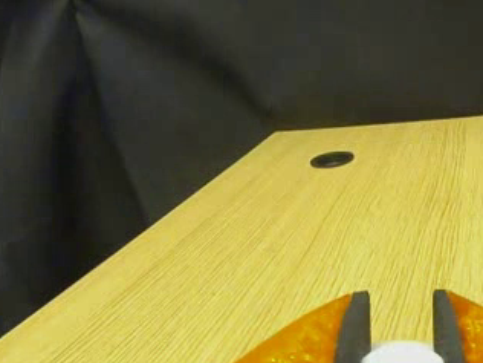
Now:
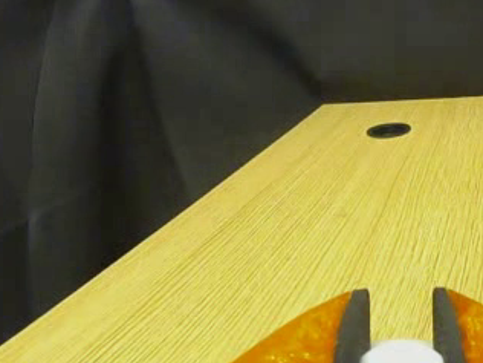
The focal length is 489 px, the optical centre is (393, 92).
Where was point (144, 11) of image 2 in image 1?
[95, 44]
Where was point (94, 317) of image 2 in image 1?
[37, 347]
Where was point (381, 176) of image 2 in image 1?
[315, 209]
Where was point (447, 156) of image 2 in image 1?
[383, 187]
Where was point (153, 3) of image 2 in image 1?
[104, 37]
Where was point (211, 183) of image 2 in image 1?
[171, 210]
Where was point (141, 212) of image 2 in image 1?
[102, 240]
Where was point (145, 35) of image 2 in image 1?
[98, 67]
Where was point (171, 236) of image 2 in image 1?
[112, 269]
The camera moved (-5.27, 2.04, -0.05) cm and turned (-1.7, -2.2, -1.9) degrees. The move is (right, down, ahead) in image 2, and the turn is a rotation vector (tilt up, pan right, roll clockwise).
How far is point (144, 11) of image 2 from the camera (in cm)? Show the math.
Same point in image 1: (95, 44)
Lens distortion: too large to triangulate
Depth by eye ≈ 70.0 cm
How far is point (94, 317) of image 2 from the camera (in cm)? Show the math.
Same point in image 1: (37, 347)
Lens distortion: too large to triangulate
Depth by eye ≈ 25.9 cm
